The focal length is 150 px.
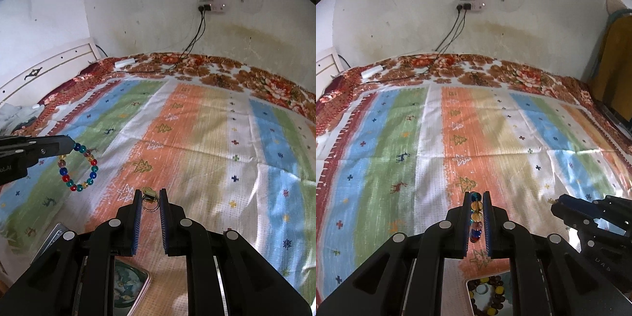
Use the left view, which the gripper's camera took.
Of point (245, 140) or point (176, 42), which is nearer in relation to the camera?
point (245, 140)

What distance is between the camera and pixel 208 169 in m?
0.29

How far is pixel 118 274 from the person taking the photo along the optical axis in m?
0.16

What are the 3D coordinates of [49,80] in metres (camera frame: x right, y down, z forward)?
(-0.703, -0.513, 0.689)

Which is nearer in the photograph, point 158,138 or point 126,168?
point 126,168

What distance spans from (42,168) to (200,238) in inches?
15.85

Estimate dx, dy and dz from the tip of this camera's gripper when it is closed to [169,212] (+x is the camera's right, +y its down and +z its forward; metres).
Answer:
(0.010, -0.003, -0.038)

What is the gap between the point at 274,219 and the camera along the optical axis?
201 millimetres

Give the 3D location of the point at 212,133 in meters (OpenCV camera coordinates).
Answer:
(0.142, -0.064, 0.366)

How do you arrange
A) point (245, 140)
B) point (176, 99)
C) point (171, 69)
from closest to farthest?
point (245, 140)
point (176, 99)
point (171, 69)

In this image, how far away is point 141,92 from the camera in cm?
55.7

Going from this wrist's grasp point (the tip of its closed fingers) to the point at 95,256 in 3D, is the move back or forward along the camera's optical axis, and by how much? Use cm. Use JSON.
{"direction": "back", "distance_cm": 7.8}

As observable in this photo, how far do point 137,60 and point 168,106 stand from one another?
0.67 meters

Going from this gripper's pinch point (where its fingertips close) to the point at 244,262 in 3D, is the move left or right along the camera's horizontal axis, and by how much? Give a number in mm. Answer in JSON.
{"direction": "right", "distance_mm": 45}

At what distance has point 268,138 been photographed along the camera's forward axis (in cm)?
34.8

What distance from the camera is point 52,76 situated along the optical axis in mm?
702

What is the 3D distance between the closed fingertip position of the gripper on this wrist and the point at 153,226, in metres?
0.12

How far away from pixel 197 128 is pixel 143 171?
0.19 meters

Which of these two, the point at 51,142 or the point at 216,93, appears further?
the point at 216,93

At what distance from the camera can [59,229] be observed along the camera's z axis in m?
0.16

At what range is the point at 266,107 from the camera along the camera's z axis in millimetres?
479

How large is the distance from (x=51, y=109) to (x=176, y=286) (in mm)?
776

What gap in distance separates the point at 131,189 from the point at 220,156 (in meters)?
0.20

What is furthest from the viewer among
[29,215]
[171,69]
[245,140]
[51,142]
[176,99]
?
[171,69]

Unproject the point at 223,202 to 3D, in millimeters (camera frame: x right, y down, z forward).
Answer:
(118, 78, 240)

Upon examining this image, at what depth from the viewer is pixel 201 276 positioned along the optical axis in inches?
1.68

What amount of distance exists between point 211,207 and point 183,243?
0.633 feet
